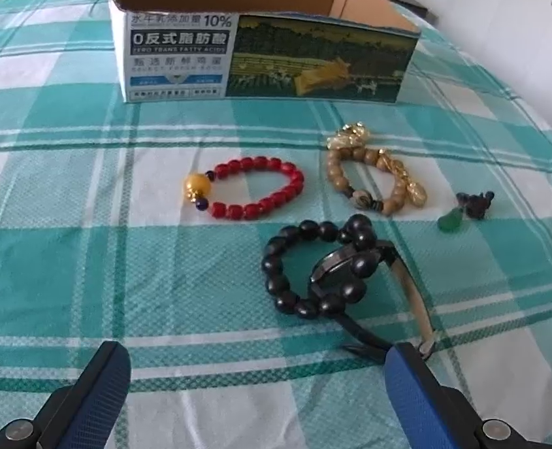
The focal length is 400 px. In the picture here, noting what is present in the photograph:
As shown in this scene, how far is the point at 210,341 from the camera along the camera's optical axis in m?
0.184

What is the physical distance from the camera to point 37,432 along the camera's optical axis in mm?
66

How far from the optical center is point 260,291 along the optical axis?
8.31 inches

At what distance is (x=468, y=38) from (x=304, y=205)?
2678 millimetres

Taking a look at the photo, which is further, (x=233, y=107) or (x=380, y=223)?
(x=233, y=107)

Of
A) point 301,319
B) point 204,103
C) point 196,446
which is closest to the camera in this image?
point 196,446

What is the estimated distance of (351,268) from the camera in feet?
0.617

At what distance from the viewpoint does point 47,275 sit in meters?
0.185

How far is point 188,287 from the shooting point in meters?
0.202

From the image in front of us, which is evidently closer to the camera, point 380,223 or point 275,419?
point 275,419

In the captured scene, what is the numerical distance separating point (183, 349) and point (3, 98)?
0.921ft

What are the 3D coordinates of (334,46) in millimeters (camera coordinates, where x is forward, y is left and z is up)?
(328, -53, 156)

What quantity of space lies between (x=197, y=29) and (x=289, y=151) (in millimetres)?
119

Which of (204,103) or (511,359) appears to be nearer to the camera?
(511,359)

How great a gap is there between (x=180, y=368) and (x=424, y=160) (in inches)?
10.70

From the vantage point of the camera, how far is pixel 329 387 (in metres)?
0.179

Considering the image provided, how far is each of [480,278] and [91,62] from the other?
1.276 ft

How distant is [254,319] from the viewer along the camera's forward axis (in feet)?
0.646

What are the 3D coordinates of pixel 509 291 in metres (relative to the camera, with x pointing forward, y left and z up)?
(0.251, -0.167, -0.046)

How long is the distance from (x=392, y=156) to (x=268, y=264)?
175 mm

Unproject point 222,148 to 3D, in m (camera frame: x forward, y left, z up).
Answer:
(0.288, 0.038, 0.056)

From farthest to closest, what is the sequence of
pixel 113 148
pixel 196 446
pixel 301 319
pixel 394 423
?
1. pixel 113 148
2. pixel 301 319
3. pixel 394 423
4. pixel 196 446

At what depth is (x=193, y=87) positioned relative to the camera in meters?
0.317
